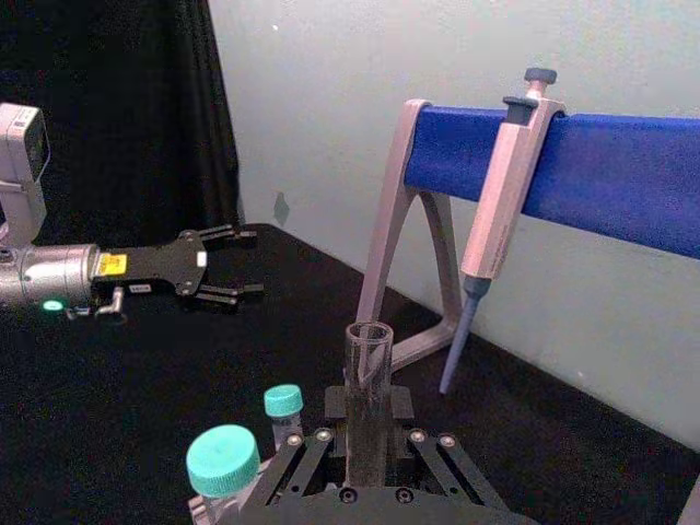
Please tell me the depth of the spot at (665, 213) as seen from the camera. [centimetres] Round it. About 23 cm
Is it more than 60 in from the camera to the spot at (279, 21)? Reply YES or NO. NO
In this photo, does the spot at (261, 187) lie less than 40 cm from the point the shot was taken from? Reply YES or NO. NO
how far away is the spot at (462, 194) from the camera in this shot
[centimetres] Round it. About 33 cm
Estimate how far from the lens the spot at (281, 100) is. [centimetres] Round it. About 77 cm
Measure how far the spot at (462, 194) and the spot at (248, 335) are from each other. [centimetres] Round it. About 32 cm
